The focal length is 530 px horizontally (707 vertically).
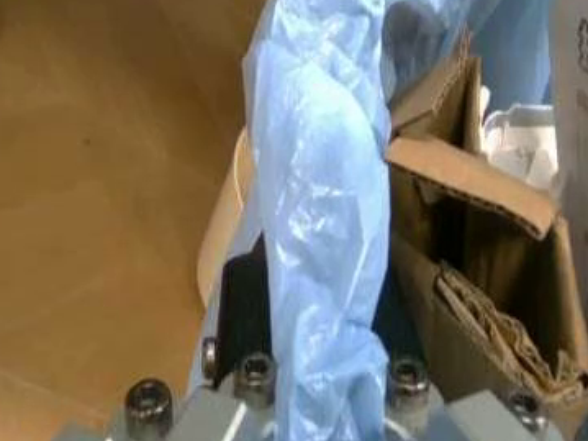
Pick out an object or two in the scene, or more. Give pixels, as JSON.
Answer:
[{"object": "trash bin", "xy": [326, 176]}]

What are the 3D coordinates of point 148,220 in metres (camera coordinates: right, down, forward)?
(-0.260, 0.000, 0.934)

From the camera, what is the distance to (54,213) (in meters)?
0.856

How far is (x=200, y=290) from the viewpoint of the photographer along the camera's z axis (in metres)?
0.899

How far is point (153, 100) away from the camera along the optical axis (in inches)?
41.07

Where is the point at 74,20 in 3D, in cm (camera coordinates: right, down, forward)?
(-43.2, -29.4, 102.7)

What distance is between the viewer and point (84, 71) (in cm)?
99.1

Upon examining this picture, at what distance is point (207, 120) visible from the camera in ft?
3.572

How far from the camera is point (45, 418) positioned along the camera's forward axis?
73.1cm

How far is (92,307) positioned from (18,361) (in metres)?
0.126

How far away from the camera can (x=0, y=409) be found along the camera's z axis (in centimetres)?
70.9

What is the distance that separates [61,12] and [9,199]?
339mm

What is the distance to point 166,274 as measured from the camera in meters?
0.904

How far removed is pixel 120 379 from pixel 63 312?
121mm

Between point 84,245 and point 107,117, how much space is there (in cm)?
21.1
